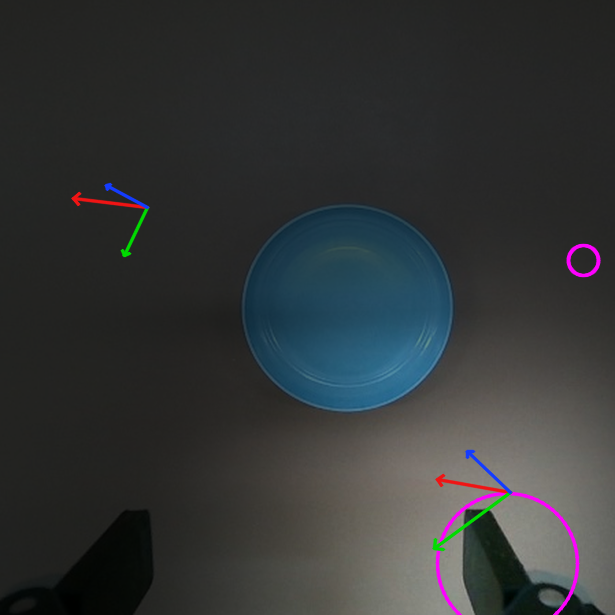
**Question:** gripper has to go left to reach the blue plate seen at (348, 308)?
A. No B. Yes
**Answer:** A

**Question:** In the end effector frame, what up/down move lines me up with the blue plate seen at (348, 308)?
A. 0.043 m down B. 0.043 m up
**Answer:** B

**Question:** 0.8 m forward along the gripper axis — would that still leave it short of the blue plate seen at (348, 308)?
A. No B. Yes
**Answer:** A

